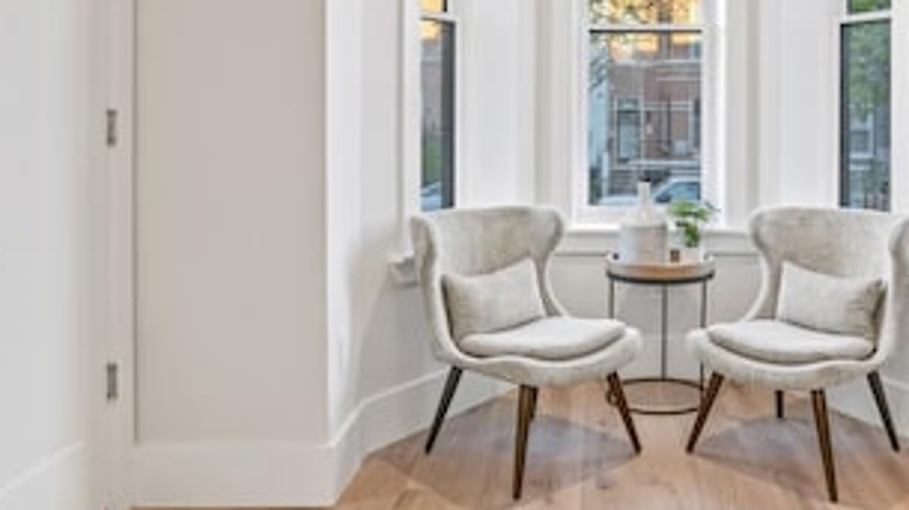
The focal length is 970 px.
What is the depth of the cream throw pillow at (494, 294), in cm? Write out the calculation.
Endpoints: (444, 309), (540, 287)
Real size ≈ 34.4 cm
Size in pixels = √((540 − 444)² + (309 − 287)²) = 98 px
Distance = focal length × real size / size in pixels = 970 × 34.4 / 98 = 340.5 cm
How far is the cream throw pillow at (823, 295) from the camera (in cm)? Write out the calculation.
Endpoints: (777, 292), (878, 311)
Real size ≈ 35.8 cm
Size in pixels = √((878 − 777)² + (311 − 292)²) = 103 px
Distance = focal length × real size / size in pixels = 970 × 35.8 / 103 = 337.1 cm
